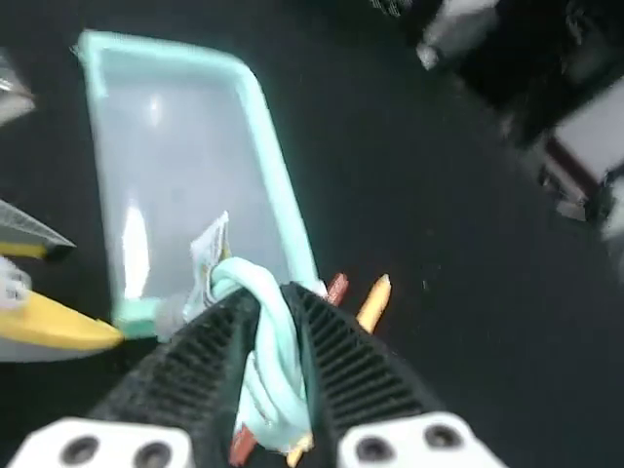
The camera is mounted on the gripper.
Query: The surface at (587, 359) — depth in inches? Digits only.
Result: 14.7
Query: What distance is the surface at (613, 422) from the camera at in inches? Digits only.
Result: 14.0
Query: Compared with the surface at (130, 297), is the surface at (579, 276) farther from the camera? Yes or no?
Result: Yes.
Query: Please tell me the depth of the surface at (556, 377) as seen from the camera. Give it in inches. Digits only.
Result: 14.0
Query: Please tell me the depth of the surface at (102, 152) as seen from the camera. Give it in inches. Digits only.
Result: 12.1
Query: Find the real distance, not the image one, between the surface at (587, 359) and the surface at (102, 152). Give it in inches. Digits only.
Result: 16.4
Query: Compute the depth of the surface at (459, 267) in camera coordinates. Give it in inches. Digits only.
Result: 14.5
